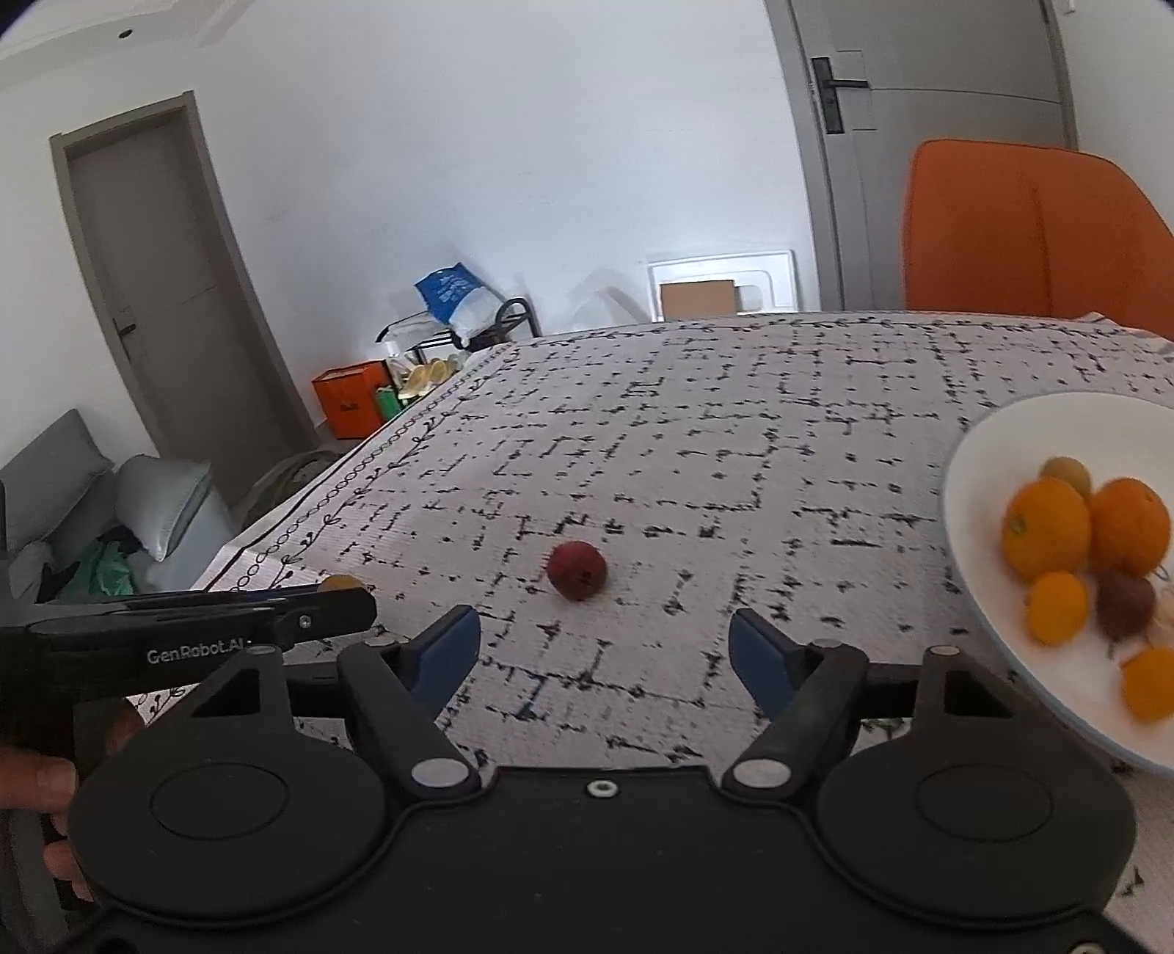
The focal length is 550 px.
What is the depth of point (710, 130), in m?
1.359
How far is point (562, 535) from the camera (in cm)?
26.4
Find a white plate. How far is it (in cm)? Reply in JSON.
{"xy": [1021, 425], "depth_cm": 19.2}
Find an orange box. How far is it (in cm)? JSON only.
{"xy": [344, 392], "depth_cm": 235.5}
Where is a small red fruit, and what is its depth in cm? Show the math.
Location: (577, 568)
Endpoints: (555, 548), (598, 591)
Size in the image = sqrt((598 - 555)^2 + (591 - 548)^2) = 61 px
True size ≈ 2.5 cm
Distance from the camera = focal length * true size / size in the image = 550 * 2.5 / 61 = 22.5 cm
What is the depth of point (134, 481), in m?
1.324
